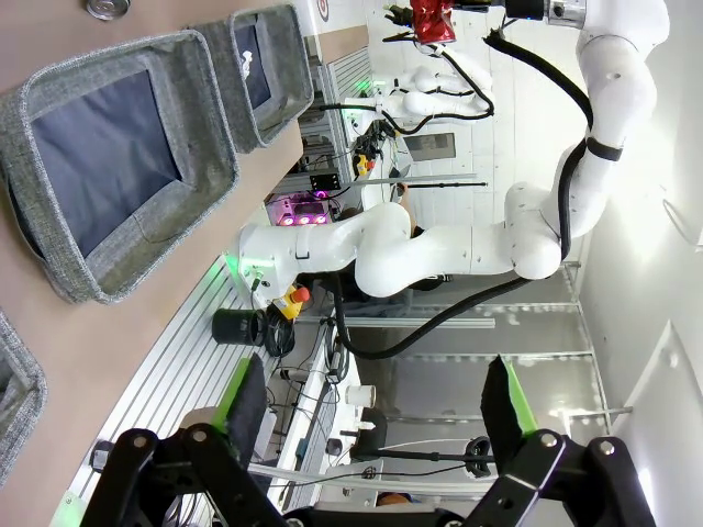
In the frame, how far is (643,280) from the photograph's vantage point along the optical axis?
2.30 m

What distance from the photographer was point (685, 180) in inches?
65.14

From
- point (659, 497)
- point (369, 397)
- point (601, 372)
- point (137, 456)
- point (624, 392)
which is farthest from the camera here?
point (601, 372)

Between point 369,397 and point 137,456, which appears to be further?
point 369,397

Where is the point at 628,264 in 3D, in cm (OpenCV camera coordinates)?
(207.0, -3.2, 252.9)

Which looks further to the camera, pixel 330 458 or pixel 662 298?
pixel 662 298

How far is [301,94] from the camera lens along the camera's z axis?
0.78 meters

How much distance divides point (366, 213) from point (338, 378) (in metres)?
0.58

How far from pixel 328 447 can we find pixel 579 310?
318.3 centimetres

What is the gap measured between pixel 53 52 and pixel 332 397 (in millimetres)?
1201

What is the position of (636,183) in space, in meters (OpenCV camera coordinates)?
(2.013, -0.603, 2.315)

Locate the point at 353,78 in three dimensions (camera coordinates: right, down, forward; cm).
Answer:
(-1.0, -104.6, 203.5)

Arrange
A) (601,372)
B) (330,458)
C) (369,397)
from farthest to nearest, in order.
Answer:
(601,372), (369,397), (330,458)

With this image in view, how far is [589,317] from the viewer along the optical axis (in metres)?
3.36

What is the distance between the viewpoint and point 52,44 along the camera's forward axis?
0.27 m

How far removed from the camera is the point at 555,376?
3.03 m

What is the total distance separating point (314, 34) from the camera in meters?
1.48

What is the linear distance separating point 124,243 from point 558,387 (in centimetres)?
337.9

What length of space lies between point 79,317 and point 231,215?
0.34m

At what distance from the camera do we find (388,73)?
2662mm

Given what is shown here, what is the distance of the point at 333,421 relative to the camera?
1260 mm

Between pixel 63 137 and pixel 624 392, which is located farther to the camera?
pixel 624 392

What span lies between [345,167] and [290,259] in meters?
1.11
